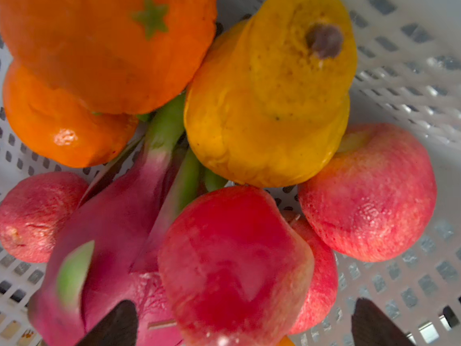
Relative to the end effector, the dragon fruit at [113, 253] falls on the left.
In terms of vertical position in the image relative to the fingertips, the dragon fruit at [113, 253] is further up.
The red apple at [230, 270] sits 1.9 centimeters from the gripper's fingertips.
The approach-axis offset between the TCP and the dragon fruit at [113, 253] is 3.0 centimeters.
